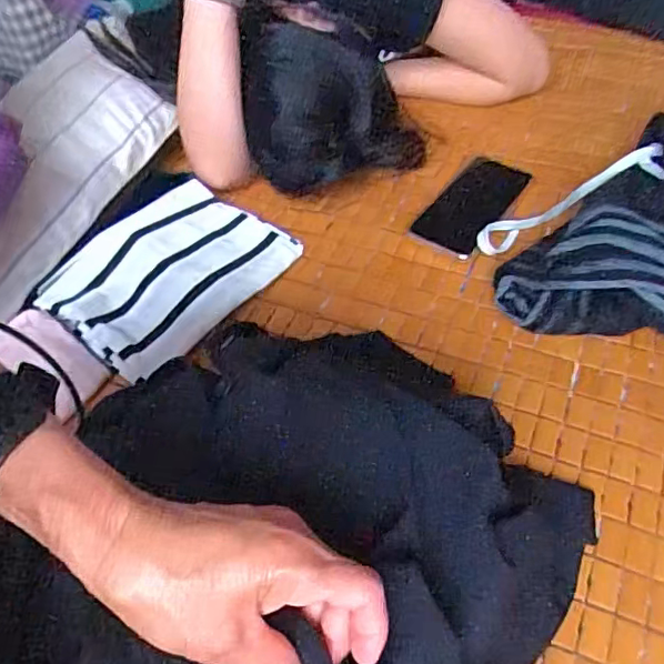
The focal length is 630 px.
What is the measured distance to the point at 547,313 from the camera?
1.887ft

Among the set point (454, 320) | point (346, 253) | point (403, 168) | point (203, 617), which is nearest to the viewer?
point (203, 617)

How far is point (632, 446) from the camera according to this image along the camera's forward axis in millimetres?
510

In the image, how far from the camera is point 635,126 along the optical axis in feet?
2.612

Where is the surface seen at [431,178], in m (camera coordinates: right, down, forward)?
(0.117, -0.181, 0.744)

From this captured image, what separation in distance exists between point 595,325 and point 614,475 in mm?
143

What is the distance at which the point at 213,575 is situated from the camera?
24.8 centimetres

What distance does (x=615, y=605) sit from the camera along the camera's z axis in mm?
432

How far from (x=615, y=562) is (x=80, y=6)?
95.3 cm

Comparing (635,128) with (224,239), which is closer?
(224,239)

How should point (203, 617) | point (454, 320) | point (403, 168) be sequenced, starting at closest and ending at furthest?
point (203, 617) < point (454, 320) < point (403, 168)

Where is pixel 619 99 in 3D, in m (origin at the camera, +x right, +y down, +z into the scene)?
(0.381, -0.309, 0.834)

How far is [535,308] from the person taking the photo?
0.577 metres

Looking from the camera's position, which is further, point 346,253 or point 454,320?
point 346,253

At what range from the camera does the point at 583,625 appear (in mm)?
423

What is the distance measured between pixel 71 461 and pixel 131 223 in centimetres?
44.9

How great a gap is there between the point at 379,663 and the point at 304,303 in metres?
0.395

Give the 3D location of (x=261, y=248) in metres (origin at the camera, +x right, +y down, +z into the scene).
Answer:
(-0.073, -0.087, 0.659)

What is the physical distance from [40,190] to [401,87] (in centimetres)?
47.6

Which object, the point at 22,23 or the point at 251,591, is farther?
the point at 22,23

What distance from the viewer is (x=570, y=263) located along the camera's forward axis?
0.559m

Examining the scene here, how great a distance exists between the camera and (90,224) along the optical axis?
0.646 meters

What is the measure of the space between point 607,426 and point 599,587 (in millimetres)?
139
